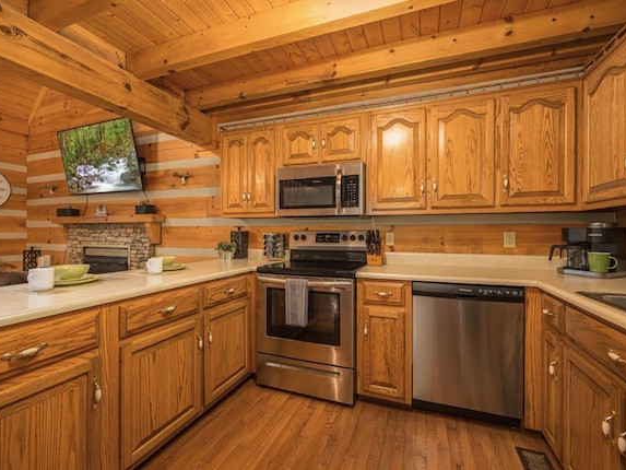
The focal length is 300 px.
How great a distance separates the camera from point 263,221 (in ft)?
10.1

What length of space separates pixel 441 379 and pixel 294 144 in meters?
2.09

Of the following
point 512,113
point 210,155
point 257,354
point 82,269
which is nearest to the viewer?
point 82,269

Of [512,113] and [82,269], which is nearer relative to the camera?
[82,269]

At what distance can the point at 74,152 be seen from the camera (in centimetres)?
387

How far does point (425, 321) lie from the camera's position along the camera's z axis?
1.95 meters

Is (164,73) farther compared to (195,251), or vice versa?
(195,251)

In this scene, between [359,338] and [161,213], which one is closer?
[359,338]

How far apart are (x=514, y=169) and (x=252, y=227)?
230 centimetres

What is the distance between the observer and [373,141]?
2359 millimetres

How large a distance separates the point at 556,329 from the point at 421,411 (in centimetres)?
102

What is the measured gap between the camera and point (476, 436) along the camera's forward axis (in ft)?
5.83

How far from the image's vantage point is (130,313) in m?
1.46

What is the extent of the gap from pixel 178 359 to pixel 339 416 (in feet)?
3.64

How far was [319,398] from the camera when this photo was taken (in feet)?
7.22

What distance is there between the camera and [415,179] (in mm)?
2256

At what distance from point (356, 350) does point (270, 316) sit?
27.7 inches

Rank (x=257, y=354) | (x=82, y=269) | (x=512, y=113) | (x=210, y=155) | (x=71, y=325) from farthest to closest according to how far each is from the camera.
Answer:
1. (x=210, y=155)
2. (x=257, y=354)
3. (x=512, y=113)
4. (x=82, y=269)
5. (x=71, y=325)

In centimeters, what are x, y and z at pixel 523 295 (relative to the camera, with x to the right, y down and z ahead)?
(125, 36, 176)

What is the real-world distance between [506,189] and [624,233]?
2.30 feet

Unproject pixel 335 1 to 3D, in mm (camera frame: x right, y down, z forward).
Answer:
(135, -1363, 1754)

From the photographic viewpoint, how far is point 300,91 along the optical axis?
2824 mm

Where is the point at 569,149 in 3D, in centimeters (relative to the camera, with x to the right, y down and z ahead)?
(164, -55, 190)
